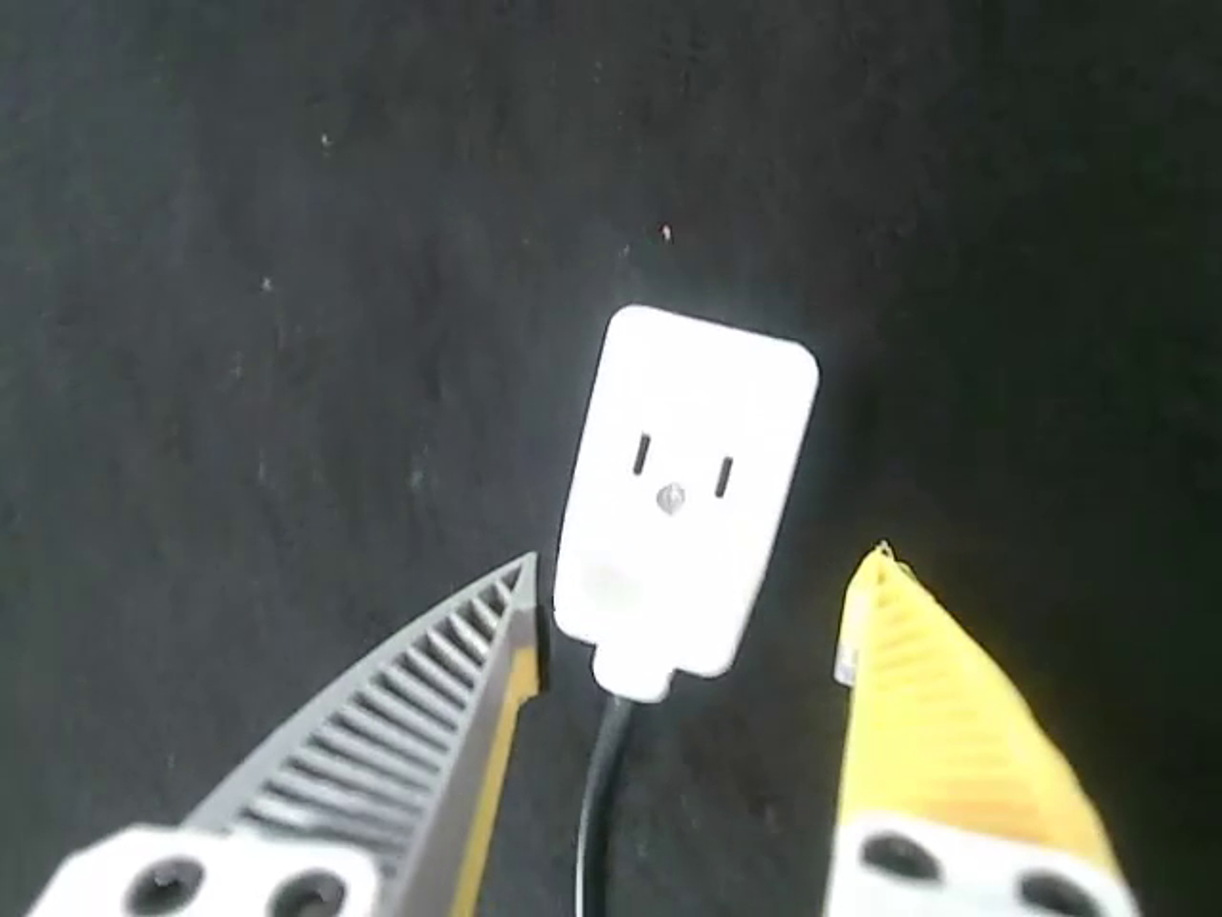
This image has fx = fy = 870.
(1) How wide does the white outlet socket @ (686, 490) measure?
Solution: 31 millimeters
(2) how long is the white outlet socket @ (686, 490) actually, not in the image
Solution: 59 millimeters
